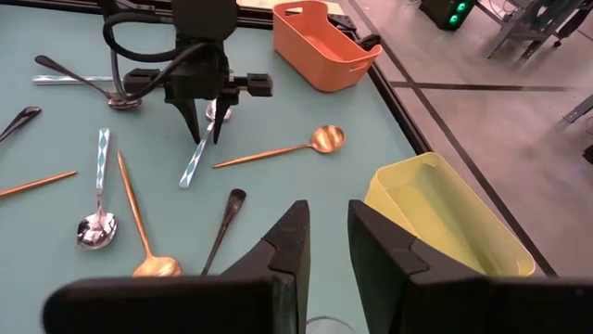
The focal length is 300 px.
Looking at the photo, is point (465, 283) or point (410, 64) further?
point (410, 64)

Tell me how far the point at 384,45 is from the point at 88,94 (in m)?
2.661

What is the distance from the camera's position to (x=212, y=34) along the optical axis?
0.950 ft

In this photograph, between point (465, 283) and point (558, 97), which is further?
point (558, 97)

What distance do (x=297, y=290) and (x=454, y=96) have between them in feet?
8.923

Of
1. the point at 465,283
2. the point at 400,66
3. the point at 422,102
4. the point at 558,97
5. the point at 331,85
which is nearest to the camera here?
the point at 465,283

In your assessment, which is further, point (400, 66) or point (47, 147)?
point (400, 66)

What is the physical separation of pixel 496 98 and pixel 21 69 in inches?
117.99

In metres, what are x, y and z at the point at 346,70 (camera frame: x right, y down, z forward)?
(0.090, -0.168, 0.530)

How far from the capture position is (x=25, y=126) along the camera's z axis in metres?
0.385

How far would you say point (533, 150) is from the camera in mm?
2155

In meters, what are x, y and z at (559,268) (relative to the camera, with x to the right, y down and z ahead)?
(1.351, 0.528, 1.527)

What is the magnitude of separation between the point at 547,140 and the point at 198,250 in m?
2.841

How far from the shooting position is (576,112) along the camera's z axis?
8.287 feet

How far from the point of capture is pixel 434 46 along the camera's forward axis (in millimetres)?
2918

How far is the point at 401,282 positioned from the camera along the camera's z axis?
0.061 metres

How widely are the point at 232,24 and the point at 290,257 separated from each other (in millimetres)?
280

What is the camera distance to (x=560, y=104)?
8.952 ft

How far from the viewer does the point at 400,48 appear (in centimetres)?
271.7

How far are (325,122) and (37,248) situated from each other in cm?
41.5

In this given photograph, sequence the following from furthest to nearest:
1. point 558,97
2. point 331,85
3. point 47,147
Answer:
point 558,97
point 331,85
point 47,147

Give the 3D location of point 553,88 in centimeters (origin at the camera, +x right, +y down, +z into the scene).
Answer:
(252.7, -74.9, 291.5)

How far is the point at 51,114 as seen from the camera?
405 millimetres
